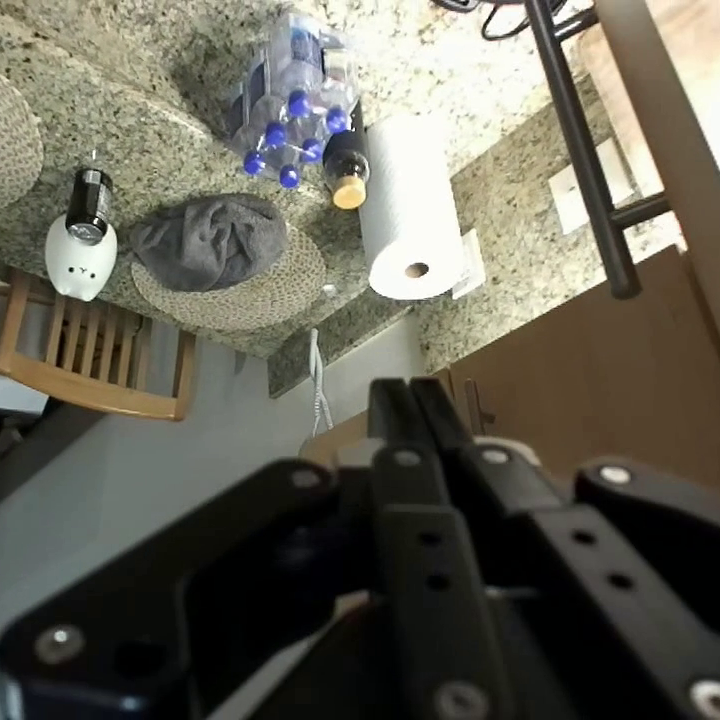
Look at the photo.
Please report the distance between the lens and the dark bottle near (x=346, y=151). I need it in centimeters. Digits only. 110.6
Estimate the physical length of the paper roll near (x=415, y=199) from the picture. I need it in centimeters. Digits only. 31.4
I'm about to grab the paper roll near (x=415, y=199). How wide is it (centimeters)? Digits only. 15.6
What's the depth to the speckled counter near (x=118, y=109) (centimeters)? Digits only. 109.1
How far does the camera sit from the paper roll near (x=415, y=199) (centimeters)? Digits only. 116.1
